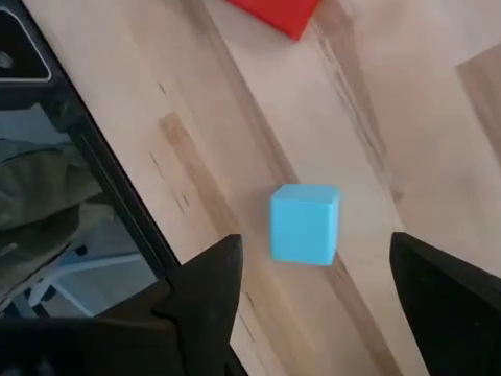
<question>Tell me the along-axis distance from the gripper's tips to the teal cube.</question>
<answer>approximately 40 mm</answer>
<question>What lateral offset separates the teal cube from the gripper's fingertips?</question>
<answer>left by 3 mm</answer>
